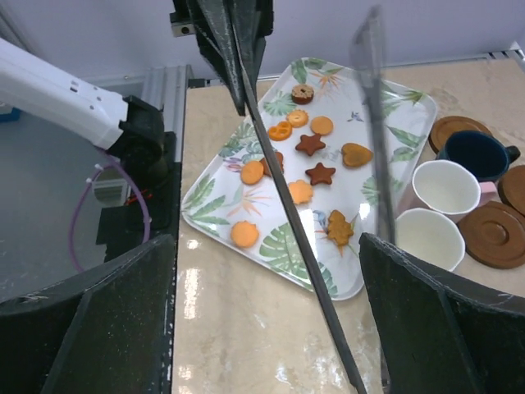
Operator: If one arm comes in from the left edge of the photo and another from the right, which arm is nearer to the pinkish-white cup, left or right?
Robot: Right.
Operator: If a pan meant to centre the pinkish-white cup went the right way but far too far, which edge of the view would the pinkish-white cup drift toward, right or left?
Robot: Left.
